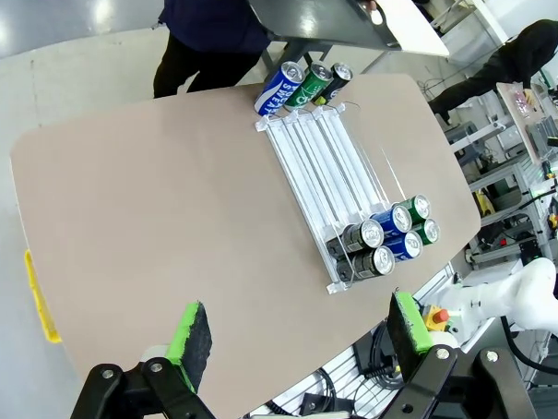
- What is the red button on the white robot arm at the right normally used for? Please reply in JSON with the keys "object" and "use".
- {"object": "red button", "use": "stopping the robot in an emergency"}
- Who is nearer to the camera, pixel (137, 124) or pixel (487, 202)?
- Pixel (137, 124)
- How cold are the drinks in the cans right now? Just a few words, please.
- Can't tell from a photo.
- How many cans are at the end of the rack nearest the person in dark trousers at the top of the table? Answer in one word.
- Three
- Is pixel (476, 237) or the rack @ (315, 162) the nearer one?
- The rack @ (315, 162)
